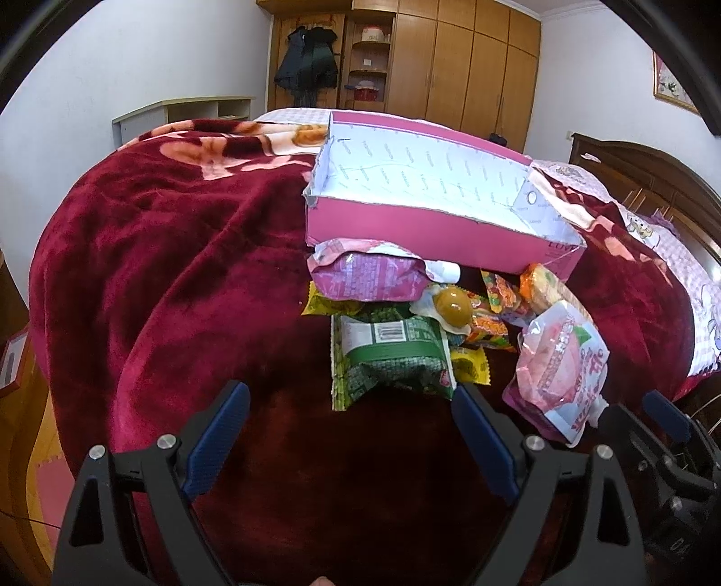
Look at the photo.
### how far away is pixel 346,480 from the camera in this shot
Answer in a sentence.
Pixel 346,480 sits 108 millimetres from the camera.

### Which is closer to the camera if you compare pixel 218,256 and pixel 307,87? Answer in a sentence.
Of pixel 218,256 and pixel 307,87, the camera is closer to pixel 218,256.

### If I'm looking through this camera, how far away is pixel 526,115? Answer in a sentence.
Along the camera's viewing axis, pixel 526,115 is 1971 millimetres out.

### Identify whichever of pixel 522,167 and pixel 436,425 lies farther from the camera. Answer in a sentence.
In this photo, of pixel 522,167 and pixel 436,425, the more distant one is pixel 522,167.

